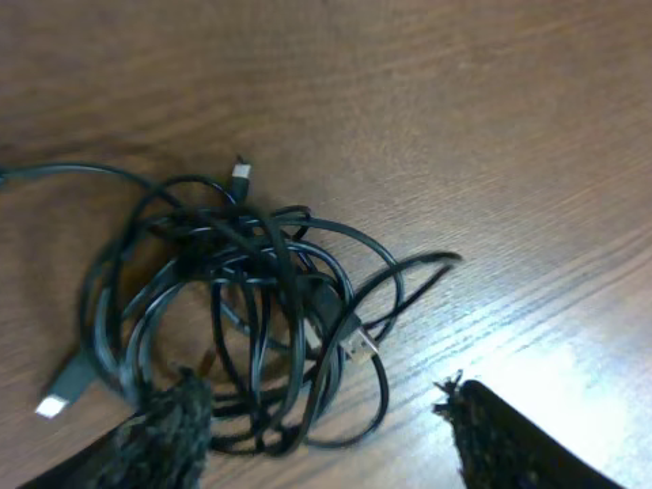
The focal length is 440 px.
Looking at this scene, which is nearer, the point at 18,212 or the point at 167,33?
the point at 18,212

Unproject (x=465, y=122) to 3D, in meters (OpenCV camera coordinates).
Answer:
(0.082, -0.071, 0.256)

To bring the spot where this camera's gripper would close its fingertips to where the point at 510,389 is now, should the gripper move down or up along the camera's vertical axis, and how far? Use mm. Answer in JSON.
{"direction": "down", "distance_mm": 53}

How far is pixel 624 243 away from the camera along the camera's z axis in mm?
304

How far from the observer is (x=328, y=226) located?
8.49 inches

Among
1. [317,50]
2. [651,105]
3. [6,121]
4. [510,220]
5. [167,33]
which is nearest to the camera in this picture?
[6,121]

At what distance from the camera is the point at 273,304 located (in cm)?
20.6

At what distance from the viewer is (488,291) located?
0.257 metres

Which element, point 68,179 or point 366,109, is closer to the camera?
point 68,179

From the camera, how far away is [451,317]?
246mm

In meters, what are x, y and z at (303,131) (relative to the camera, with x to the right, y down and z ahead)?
(-0.011, -0.056, 0.218)

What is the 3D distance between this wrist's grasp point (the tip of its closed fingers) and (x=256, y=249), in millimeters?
92

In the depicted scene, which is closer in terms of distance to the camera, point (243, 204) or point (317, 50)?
point (243, 204)

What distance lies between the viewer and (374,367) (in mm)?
227

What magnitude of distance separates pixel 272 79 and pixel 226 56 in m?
0.023

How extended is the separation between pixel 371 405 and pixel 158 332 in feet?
0.364

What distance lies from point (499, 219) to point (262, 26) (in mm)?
169

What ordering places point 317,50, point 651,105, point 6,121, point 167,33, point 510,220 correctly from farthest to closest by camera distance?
point 651,105 → point 510,220 → point 317,50 → point 167,33 → point 6,121

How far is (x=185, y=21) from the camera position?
19.9 cm

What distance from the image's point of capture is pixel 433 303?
242 mm

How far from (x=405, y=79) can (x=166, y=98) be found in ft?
0.413

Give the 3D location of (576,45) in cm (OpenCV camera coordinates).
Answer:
(17.3, -13.7, 29.5)

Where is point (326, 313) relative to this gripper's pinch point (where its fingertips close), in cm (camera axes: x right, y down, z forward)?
(-0.2, -0.5, 9.4)

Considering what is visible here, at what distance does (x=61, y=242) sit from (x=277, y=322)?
95mm

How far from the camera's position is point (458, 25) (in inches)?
10.13

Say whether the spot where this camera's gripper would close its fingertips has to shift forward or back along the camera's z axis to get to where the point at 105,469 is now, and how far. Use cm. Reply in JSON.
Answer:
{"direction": "back", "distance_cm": 3.7}

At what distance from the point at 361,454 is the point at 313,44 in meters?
0.209
